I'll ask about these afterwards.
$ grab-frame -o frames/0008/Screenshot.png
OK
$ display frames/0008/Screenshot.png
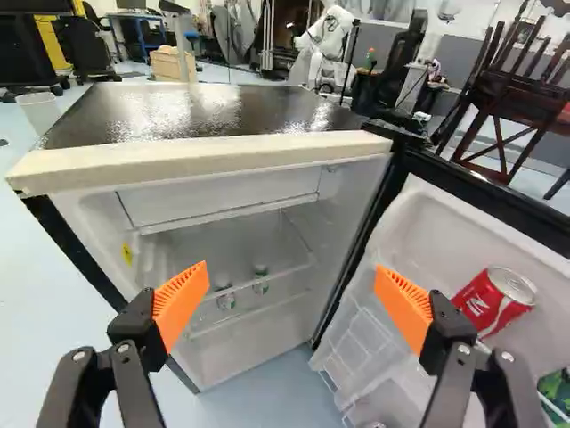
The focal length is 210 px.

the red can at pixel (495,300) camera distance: 22.9 cm.
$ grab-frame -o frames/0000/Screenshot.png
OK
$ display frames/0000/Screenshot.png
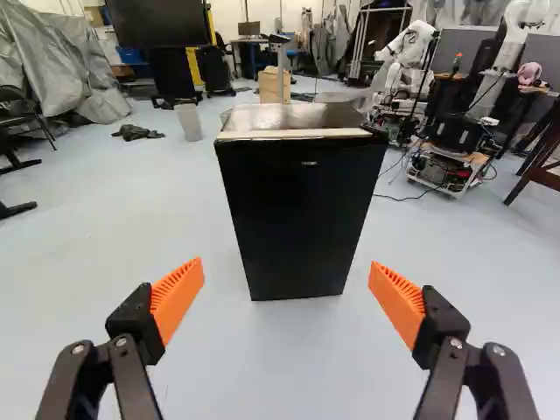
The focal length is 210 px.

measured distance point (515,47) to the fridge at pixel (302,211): 190.6 cm.
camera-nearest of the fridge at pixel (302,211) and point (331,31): The fridge at pixel (302,211).
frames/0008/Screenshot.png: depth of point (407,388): 40.3 cm.
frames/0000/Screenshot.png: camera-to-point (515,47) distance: 128.7 cm.
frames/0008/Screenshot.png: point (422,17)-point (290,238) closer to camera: Point (290,238).
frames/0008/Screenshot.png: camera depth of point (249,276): 61.6 cm.
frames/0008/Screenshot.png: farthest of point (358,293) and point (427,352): Point (358,293).
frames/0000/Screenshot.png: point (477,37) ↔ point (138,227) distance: 403.3 cm.
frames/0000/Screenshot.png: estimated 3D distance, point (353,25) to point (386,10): 389.5 cm.
